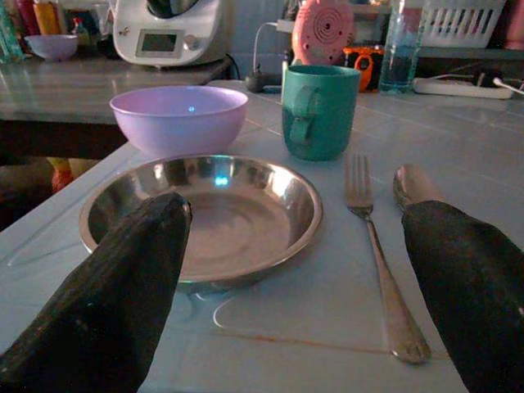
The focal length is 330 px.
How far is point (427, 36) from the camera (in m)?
0.73
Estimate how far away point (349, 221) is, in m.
0.26
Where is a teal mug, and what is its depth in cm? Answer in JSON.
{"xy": [319, 110], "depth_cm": 32.2}
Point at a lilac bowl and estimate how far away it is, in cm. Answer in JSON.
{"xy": [178, 119], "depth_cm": 29.2}
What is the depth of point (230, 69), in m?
1.09
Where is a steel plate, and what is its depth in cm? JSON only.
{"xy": [205, 216], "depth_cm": 26.2}
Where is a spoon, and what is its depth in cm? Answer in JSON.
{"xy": [413, 184], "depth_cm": 29.1}
